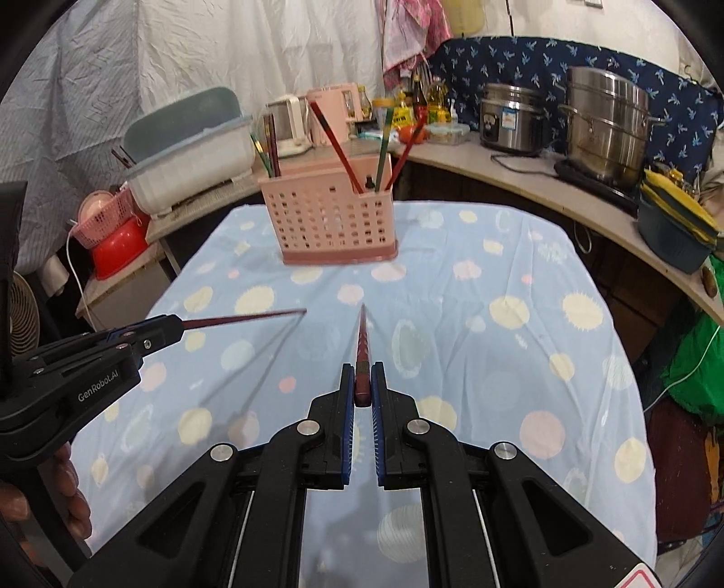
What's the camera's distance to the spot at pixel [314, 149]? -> 0.893 m
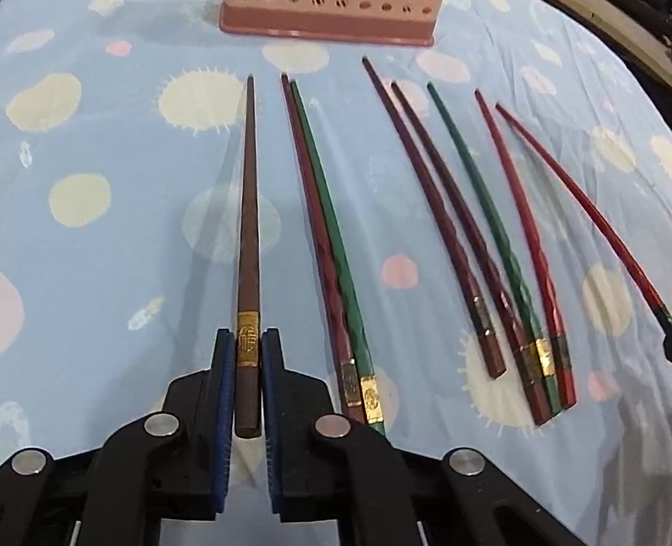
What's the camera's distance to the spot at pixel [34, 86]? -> 0.221 m
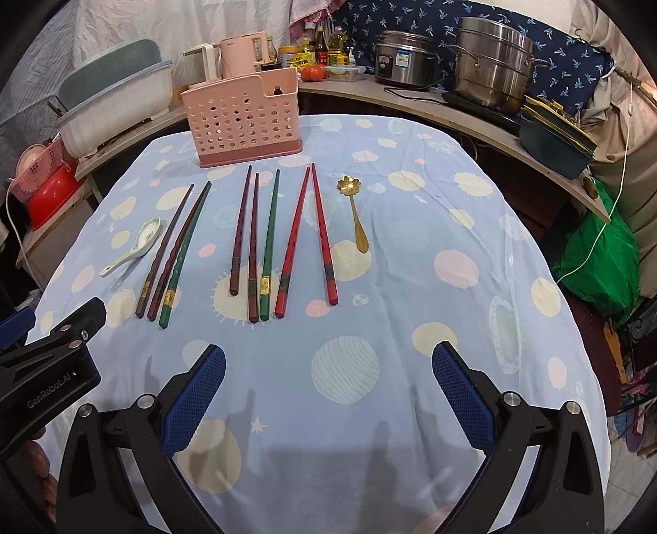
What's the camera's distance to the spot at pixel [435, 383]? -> 0.158 m
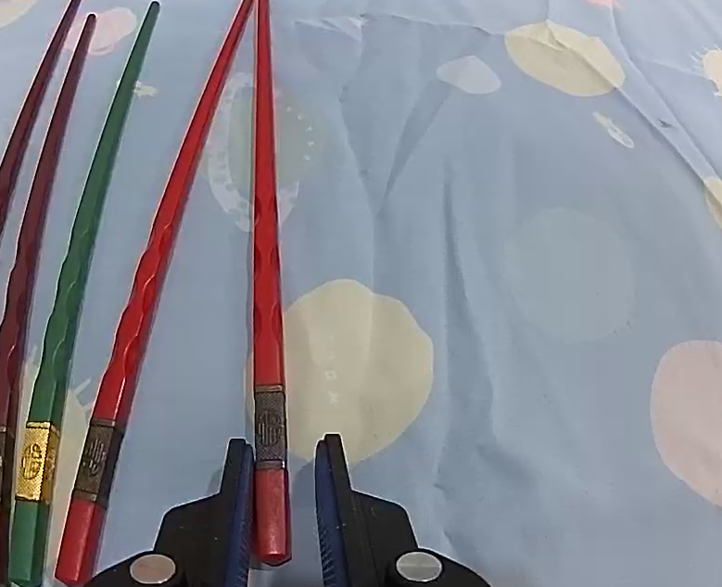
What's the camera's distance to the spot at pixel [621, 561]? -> 0.114 m
